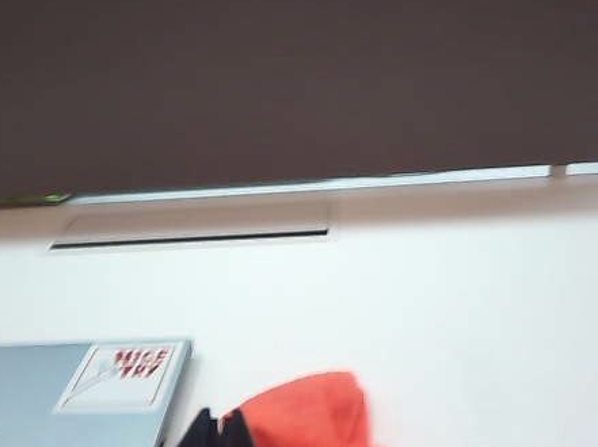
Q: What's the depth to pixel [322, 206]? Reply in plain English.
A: The camera is 86.0 cm from pixel [322, 206].
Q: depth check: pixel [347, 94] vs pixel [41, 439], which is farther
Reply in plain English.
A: The more distant is pixel [347, 94].
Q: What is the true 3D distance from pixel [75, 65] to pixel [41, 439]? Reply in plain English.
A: About 52.9 cm.
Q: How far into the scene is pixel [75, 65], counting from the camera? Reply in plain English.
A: Maybe 83.0 cm.
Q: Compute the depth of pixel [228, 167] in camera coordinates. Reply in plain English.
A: About 89.4 cm.
